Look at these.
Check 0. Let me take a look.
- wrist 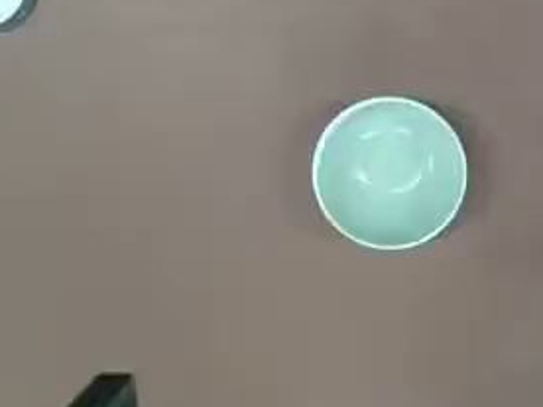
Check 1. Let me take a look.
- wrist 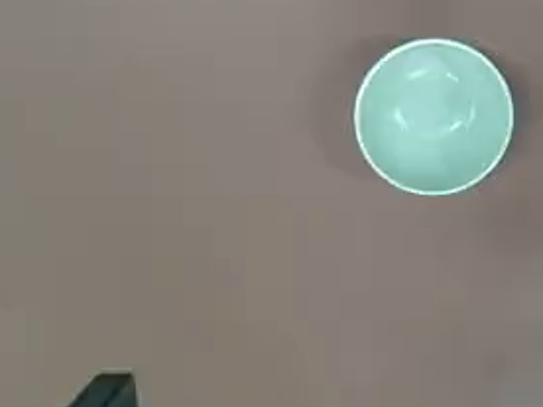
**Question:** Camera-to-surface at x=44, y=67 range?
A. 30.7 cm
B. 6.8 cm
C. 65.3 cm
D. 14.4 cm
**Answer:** C

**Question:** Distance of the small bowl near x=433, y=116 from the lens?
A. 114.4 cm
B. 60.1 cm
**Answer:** B

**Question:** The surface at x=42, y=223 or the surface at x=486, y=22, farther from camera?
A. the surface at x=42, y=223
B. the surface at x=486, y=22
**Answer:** A

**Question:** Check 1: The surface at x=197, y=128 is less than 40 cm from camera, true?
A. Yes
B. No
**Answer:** B

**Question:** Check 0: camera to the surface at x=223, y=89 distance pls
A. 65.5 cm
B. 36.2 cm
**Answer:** A

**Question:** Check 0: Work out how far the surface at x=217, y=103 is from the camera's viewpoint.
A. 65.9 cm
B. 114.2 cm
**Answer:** A

